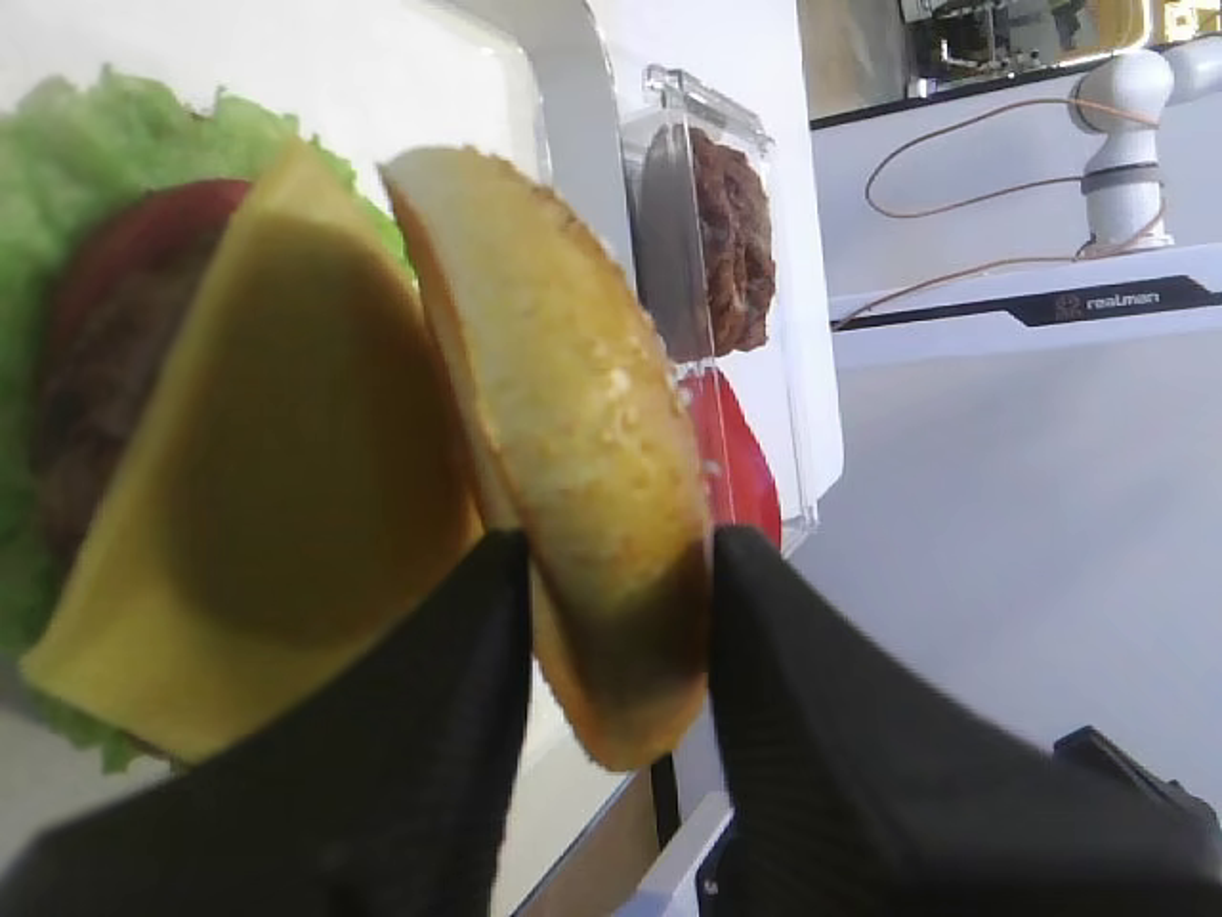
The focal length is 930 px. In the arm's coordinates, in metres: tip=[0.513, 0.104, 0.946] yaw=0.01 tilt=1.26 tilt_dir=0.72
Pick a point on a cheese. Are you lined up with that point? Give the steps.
Cheese: at (270, 440)
Where the gripper would land if lowered vertically: (621, 629)
Error right in the picture ≈ -0.015 m
Error up in the picture ≈ 0.027 m
Picture right, in the arm's axes = (cos(yaw), sin(yaw)) = (cos(0.01), sin(0.01)) = (1.000, 0.010)
Picture up, in the arm's axes = (-sin(yaw), cos(yaw)) = (-0.010, 1.000)
Move = error right × picture right + error up × picture up = -0.015 × (1.000, 0.010) + 0.027 × (-0.010, 1.000) = (-0.015, 0.027) m
Goal = tip + move = (0.513, 0.104) + (-0.015, 0.027) = (0.498, 0.131) m
Length of the move = √((-0.015)² + 0.027²) = 0.031 m
Lined up (within 0.02 m)? 0.031 ≥ 0.02, so no
